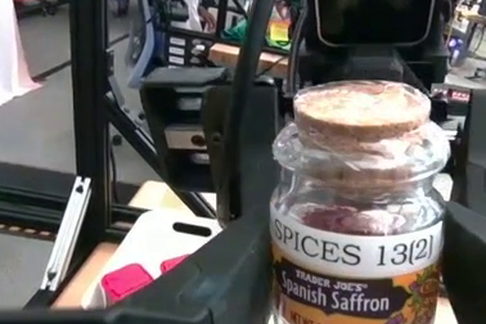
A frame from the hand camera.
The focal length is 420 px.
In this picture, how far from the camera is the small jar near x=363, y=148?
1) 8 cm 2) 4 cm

1)

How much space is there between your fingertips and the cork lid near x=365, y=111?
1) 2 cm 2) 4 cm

2)

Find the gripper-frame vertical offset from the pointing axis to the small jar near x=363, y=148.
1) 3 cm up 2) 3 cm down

1)

